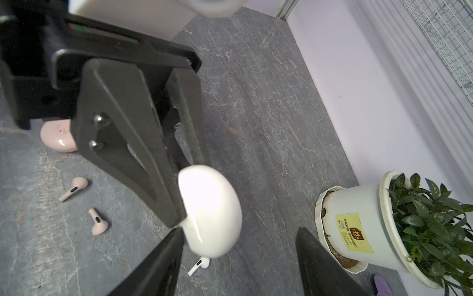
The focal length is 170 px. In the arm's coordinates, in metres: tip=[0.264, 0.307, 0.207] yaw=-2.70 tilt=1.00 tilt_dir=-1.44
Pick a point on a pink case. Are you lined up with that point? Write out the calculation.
Pink case: at (55, 138)
Going straight down, the gripper lands at: (183, 234)
Offset right in the picture: about -0.177 m
Offset up in the picture: about 0.100 m
Picture right, in the arm's axes = (cos(yaw), sin(yaw)) = (cos(-2.70), sin(-2.70)) = (-0.904, -0.427)
Picture up, in the arm's axes = (-sin(yaw), cos(yaw)) = (0.427, -0.904)
Move = offset right * picture right + offset up * picture up = -0.177 * (-0.904, -0.427) + 0.100 * (0.427, -0.904) = (0.203, -0.015) m
Target = tip + move = (0.264, 0.307) + (0.203, -0.015) = (0.467, 0.292) m
Distance to move = sqrt(0.203^2 + (-0.015)^2) = 0.204 m
Lined up (within 0.02 m)? 0.204 >= 0.02, so no
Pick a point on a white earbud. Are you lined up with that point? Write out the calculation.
White earbud: at (199, 263)
Going straight down, the gripper lands at: (183, 234)
Offset right in the picture: about 0.028 m
Offset up in the picture: about -0.035 m
Picture right, in the arm's axes = (cos(yaw), sin(yaw)) = (cos(-2.70), sin(-2.70)) = (-0.904, -0.427)
Picture up, in the arm's axes = (-sin(yaw), cos(yaw)) = (0.427, -0.904)
Move = offset right * picture right + offset up * picture up = 0.028 * (-0.904, -0.427) + (-0.035) * (0.427, -0.904) = (-0.040, 0.020) m
Target = tip + move = (0.264, 0.307) + (-0.040, 0.020) = (0.224, 0.327) m
Distance to move = sqrt((-0.040)^2 + 0.020^2) = 0.045 m
Lined up (within 0.02 m)? 0.045 >= 0.02, so no
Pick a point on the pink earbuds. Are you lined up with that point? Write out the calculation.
Pink earbuds: at (74, 188)
Going straight down, the gripper lands at: (183, 234)
Offset right in the picture: about -0.141 m
Offset up in the picture: about 0.047 m
Picture right, in the arm's axes = (cos(yaw), sin(yaw)) = (cos(-2.70), sin(-2.70)) = (-0.904, -0.427)
Picture up, in the arm's axes = (-sin(yaw), cos(yaw)) = (0.427, -0.904)
Move = offset right * picture right + offset up * picture up = -0.141 * (-0.904, -0.427) + 0.047 * (0.427, -0.904) = (0.148, 0.018) m
Target = tip + move = (0.264, 0.307) + (0.148, 0.018) = (0.412, 0.325) m
Distance to move = sqrt(0.148^2 + 0.018^2) = 0.149 m
Lined up (within 0.02 m)? 0.149 >= 0.02, so no
